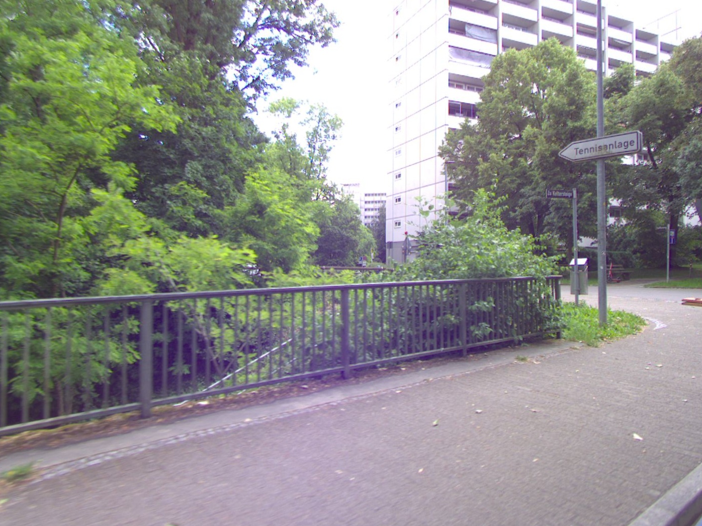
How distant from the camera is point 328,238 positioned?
78418 mm

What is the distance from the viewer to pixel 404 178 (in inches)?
2158

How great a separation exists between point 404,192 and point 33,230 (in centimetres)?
4703

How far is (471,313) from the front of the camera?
711 cm

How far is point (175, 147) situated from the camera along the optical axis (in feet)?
48.9

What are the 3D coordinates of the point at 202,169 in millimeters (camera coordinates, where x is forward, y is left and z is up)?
(14883, 4486, 2730)

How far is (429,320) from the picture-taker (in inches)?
266

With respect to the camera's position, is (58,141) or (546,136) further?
(546,136)

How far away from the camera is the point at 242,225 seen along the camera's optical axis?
46.2 ft

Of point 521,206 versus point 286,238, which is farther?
point 521,206

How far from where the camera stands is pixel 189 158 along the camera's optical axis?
1453cm

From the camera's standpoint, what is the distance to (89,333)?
10410 millimetres

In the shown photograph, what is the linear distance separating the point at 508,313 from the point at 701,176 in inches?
890

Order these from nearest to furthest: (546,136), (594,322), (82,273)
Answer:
1. (594,322)
2. (82,273)
3. (546,136)

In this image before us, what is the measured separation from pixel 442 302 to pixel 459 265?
0.54 metres

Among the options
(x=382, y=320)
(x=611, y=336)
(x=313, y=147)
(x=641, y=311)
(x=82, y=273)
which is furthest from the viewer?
(x=313, y=147)

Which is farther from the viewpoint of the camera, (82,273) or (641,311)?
(641,311)

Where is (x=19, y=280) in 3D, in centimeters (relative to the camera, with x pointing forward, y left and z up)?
(929, 626, -32)

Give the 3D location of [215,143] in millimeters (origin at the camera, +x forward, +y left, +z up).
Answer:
(16267, 4463, 3800)

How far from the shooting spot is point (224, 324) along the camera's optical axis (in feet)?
41.1

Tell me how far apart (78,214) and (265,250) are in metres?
4.55

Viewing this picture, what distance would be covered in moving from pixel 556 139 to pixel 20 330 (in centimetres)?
3040

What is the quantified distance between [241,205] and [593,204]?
21347 mm
